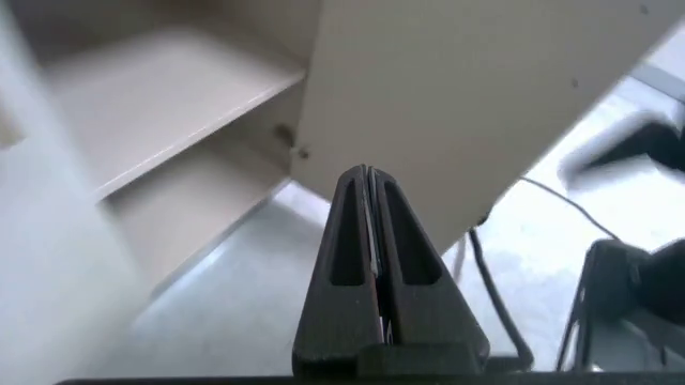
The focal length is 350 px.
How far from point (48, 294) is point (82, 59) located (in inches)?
11.89

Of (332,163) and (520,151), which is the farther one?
(332,163)

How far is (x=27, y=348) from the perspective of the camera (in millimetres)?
406

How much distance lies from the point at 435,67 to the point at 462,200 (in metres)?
0.246

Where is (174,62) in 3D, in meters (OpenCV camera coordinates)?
(-0.252, -0.197, 0.507)

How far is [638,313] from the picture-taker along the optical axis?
410 mm

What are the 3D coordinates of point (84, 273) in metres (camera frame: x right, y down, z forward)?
(-0.309, 0.091, 0.402)

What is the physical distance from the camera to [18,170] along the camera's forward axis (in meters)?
0.260

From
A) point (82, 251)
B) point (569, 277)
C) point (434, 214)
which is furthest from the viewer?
point (569, 277)

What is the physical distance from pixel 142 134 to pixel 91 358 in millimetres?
422

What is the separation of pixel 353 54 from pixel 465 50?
0.557 feet

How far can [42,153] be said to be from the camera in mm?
268

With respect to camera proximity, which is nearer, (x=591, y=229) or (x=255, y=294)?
(x=255, y=294)

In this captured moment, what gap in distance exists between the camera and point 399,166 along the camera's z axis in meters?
0.638

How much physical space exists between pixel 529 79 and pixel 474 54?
0.252ft

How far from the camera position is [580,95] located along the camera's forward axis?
426 millimetres

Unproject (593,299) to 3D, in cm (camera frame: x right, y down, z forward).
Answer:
(30.3, 12.7, 42.1)

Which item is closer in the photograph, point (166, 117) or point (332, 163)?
point (166, 117)

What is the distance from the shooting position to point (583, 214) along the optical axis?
120.3 centimetres

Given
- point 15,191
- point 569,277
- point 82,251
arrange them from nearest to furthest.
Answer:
1. point 15,191
2. point 82,251
3. point 569,277

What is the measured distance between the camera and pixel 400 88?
539 mm

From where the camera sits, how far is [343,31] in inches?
20.89

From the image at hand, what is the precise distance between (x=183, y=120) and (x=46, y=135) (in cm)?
19.6
